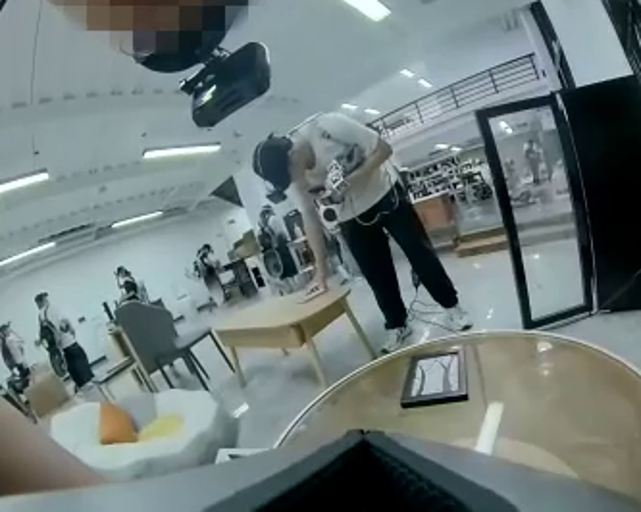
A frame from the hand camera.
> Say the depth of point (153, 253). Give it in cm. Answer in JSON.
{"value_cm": 585.6}
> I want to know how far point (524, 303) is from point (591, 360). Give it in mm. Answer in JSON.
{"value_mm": 974}
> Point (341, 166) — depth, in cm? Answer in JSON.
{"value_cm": 145.3}
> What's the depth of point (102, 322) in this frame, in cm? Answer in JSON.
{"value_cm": 544.2}
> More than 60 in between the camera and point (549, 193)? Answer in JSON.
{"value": false}
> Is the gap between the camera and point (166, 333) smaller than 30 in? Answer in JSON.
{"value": false}
